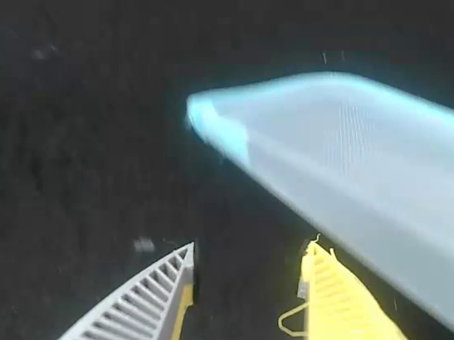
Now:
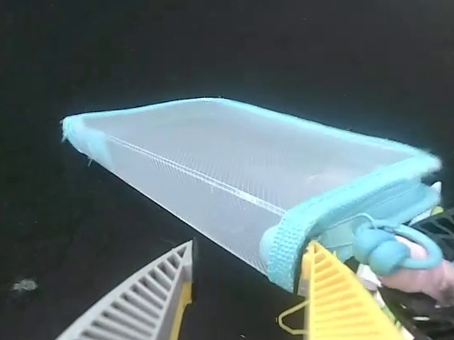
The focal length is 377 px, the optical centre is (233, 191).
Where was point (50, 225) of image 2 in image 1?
[168, 184]
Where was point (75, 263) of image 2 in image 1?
[191, 224]
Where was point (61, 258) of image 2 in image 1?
[179, 218]
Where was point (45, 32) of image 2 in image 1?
out of view
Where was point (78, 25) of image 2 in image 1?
out of view
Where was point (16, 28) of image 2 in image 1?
out of view
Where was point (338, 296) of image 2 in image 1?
on the gripper
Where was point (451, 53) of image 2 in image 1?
out of view
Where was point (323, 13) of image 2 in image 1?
out of view
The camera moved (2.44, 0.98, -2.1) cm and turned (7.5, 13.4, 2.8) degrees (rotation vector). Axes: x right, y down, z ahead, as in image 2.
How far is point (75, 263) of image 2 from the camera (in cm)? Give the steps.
Match in image 1: (191, 224)
Lens distortion: small
Without the rotation = (191, 224) rotated by (-7.5, -13.4, -2.8) degrees = (99, 283)
Disparity in x = 99 - 75 = 24 px
Pixels from centre = 99 - 233 = -134 px
Depth = (focal length * move right - pixels from centre * move ahead) / disparity = (377 * 2.44 - (-134) * (-2.1)) / 24 = (919.88 - 281.4) / 24 = 638.48 / 24 = 26.6 cm
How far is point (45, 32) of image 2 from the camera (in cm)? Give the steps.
Match in image 1: out of view, so can't triangulate
Depth by eye ~ 35.1 cm
